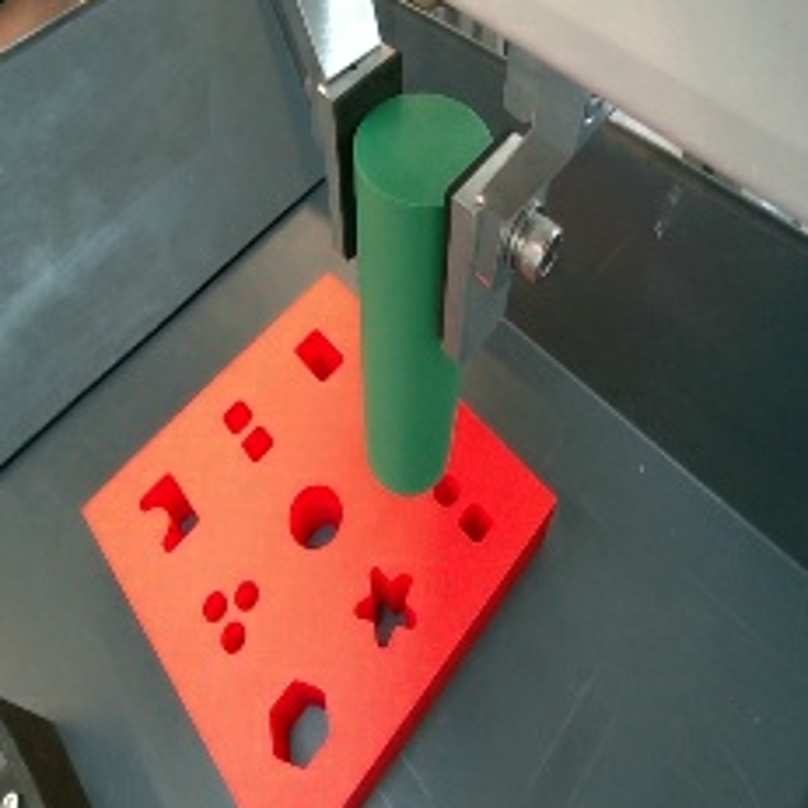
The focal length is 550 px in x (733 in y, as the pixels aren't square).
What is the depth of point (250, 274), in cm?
52.0
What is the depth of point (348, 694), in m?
0.310
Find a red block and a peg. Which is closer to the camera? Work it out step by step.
Red block: pixel (197, 466), depth ≈ 38.0 cm
Peg: pixel (414, 292), depth ≈ 13.1 cm
Depths: 13.1 < 38.0
Closer: peg
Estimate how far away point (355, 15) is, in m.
0.123
